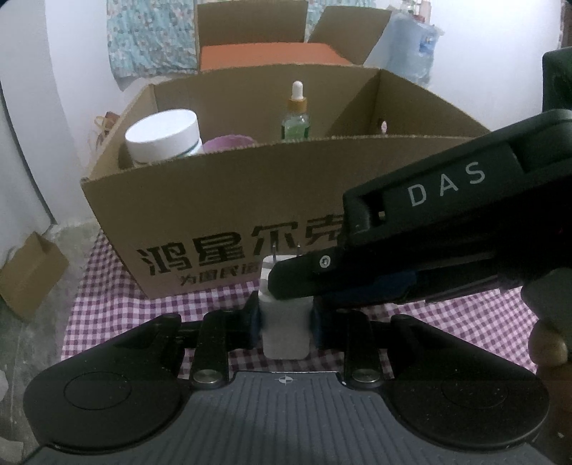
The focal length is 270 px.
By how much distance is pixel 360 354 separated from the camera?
0.239 feet

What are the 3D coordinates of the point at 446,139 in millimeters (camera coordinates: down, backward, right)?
(-65, -149, 106)

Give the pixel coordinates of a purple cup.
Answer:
(228, 142)

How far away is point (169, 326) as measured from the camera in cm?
8.8

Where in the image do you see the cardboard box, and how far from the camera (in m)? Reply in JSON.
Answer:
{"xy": [228, 200], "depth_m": 0.141}

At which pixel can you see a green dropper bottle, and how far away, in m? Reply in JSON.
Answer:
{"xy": [296, 114], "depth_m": 0.271}

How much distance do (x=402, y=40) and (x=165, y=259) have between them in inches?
60.33

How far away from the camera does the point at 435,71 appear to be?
134.3 cm

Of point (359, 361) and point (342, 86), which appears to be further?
point (342, 86)

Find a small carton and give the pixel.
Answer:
(28, 273)

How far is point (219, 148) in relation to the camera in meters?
0.309

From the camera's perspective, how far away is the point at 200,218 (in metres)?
0.145

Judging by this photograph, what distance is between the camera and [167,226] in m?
0.141

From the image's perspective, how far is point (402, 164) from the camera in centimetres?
15.5

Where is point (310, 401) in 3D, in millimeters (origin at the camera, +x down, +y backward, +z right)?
(38, -53, 5)

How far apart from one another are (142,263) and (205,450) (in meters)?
0.144

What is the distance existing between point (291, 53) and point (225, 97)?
48.7 centimetres

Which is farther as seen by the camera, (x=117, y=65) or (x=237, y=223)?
(x=117, y=65)

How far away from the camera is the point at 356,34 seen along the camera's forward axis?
620 millimetres

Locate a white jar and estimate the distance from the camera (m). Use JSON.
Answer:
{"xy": [164, 137], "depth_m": 0.142}

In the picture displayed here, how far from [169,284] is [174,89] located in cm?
22.6

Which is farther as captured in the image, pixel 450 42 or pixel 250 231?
pixel 450 42

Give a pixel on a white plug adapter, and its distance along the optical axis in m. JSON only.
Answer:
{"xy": [284, 323], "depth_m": 0.124}
